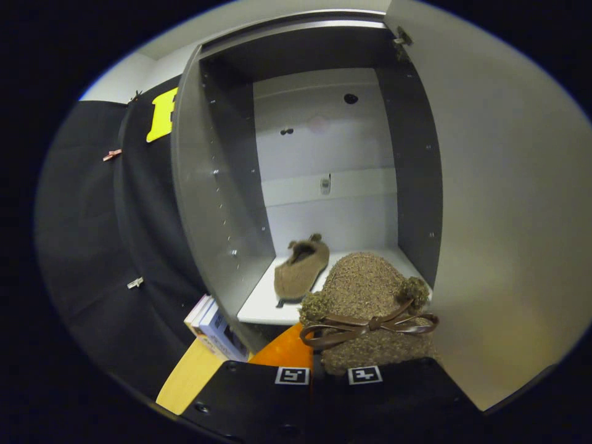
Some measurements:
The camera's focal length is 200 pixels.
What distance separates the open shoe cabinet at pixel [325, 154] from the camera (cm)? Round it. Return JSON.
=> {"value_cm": 48}
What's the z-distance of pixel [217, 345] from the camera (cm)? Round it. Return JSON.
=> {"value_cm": 40}
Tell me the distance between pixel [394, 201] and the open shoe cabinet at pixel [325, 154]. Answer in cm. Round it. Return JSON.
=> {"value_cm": 23}
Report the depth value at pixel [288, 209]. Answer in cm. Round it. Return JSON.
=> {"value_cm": 54}
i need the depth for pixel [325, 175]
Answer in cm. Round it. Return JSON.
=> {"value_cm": 50}
